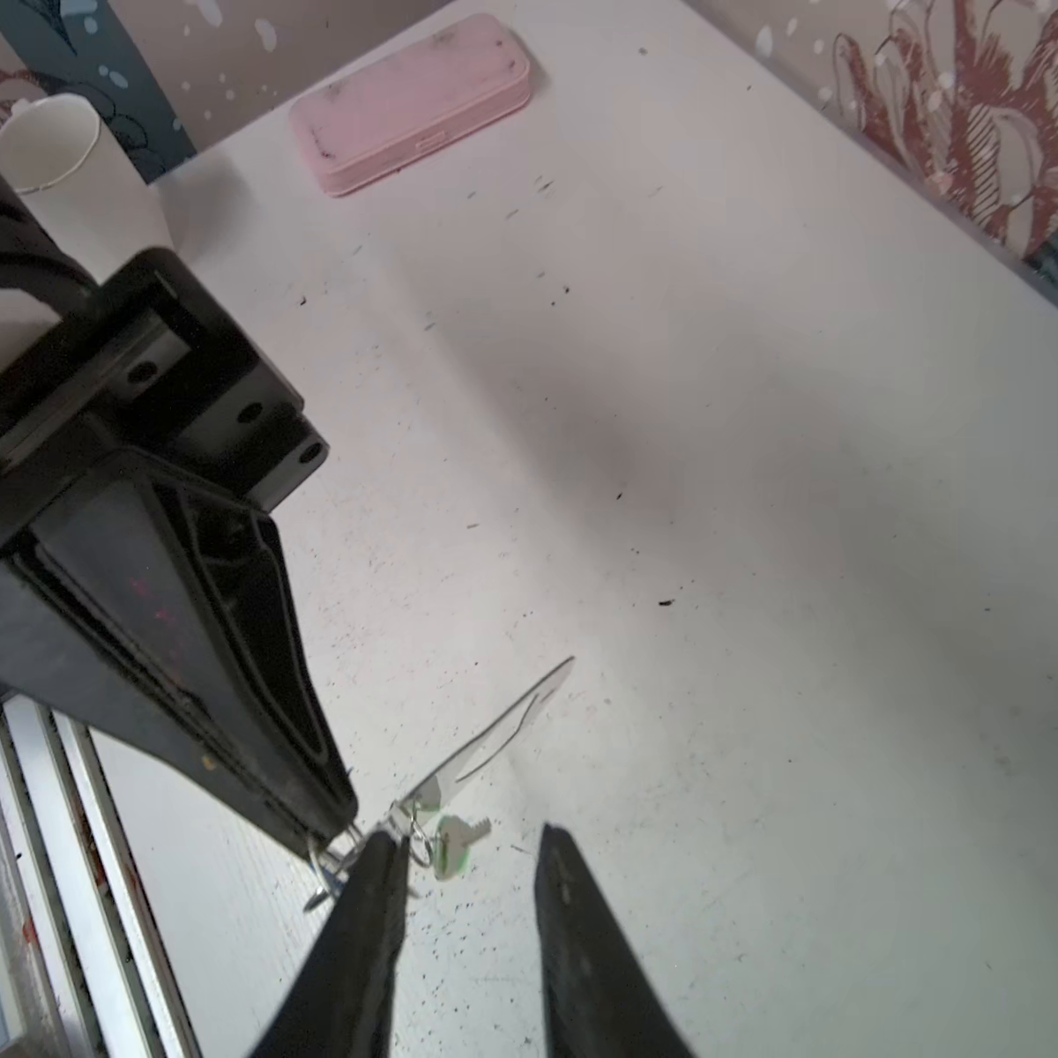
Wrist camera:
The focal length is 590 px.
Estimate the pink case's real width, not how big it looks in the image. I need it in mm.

94

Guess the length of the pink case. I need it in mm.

205

